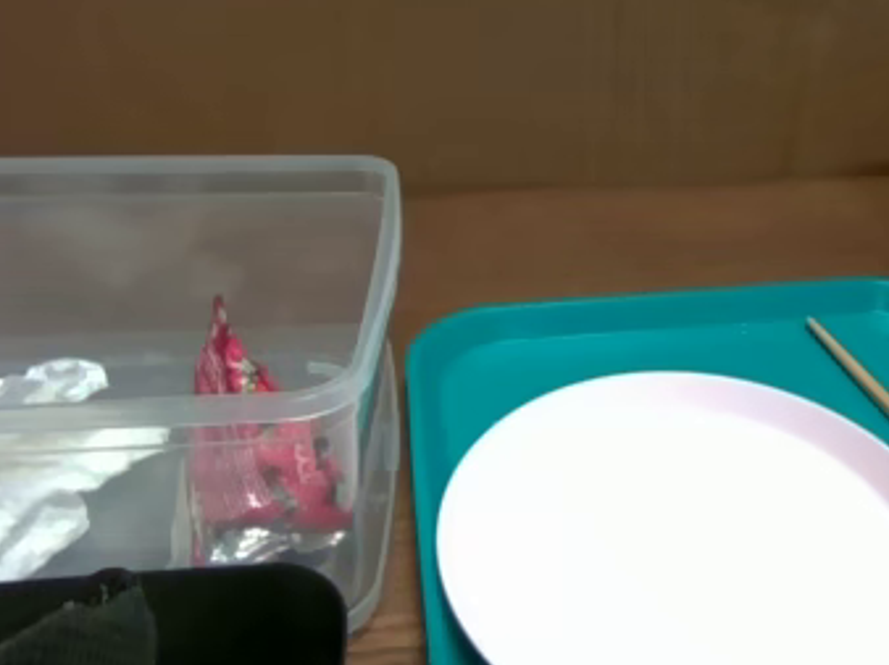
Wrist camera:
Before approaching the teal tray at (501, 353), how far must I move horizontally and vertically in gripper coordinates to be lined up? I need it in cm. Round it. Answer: Left: 3 centimetres / down: 13 centimetres.
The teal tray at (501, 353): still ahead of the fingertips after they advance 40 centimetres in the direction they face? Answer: Nope.
